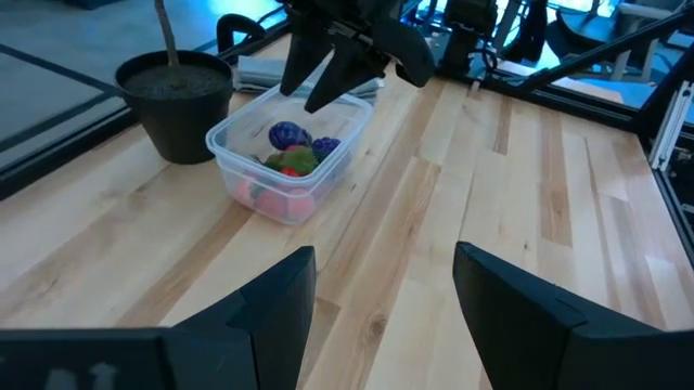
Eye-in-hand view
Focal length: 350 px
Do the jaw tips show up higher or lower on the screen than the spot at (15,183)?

The jaw tips are lower in the picture.

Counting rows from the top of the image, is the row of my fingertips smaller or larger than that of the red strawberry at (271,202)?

The row number is larger for the fingertips.

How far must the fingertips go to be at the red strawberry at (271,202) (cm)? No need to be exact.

The fingertips are 26cm from the red strawberry at (271,202).

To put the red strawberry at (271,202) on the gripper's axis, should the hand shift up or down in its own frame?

In the gripper frame, pointing straight at the red strawberry at (271,202) requires the gripper to move down.

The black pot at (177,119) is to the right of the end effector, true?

no

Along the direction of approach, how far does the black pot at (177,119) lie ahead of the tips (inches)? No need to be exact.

Around 11in to go.

